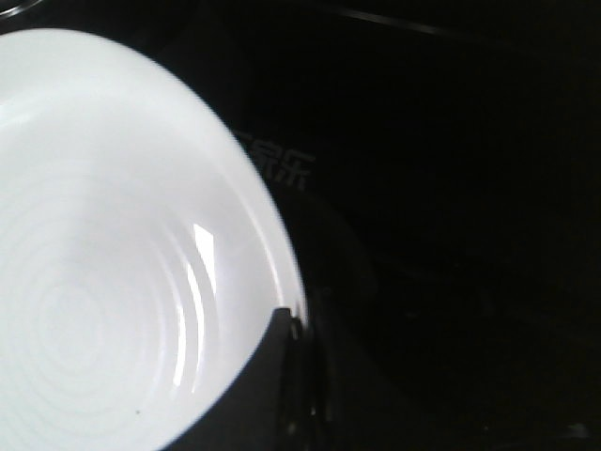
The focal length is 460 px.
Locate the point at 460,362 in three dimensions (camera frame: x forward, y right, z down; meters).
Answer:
(0.165, 0.058, 0.052)

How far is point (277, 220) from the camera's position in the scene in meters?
0.127

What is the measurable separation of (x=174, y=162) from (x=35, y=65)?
0.051 metres

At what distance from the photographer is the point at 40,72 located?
0.460 feet

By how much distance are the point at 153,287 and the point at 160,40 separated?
14.0cm

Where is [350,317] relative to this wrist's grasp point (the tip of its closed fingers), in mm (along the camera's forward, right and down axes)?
(61, 17, 7)

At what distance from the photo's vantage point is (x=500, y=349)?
162mm

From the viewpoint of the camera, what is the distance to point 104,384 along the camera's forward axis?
0.139 metres

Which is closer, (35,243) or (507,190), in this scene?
(35,243)

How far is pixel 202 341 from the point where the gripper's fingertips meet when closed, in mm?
35

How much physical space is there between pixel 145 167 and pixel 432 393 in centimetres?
12.4

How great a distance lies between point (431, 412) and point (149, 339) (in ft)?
0.330

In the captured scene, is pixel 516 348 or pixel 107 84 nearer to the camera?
pixel 107 84

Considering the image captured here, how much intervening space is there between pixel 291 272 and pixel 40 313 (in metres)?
0.082

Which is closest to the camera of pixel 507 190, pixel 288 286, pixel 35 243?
pixel 288 286

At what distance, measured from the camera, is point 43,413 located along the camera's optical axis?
0.469 feet

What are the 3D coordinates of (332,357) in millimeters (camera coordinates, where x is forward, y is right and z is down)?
(86, 7, 27)

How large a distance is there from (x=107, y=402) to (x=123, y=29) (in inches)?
7.04

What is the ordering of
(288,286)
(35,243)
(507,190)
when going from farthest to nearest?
(507,190), (35,243), (288,286)

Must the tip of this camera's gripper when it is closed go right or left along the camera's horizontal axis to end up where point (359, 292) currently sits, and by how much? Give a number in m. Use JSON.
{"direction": "right", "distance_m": 0.021}

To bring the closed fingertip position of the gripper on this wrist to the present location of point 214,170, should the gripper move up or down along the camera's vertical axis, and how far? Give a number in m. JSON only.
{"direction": "up", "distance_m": 0.045}

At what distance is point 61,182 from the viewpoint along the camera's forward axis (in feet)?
0.475

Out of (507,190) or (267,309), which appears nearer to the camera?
(267,309)

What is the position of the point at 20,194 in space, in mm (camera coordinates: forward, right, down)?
(147, -87, -6)

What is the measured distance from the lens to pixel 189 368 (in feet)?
0.438

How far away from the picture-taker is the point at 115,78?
139 mm

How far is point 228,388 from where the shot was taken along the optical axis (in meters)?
0.078
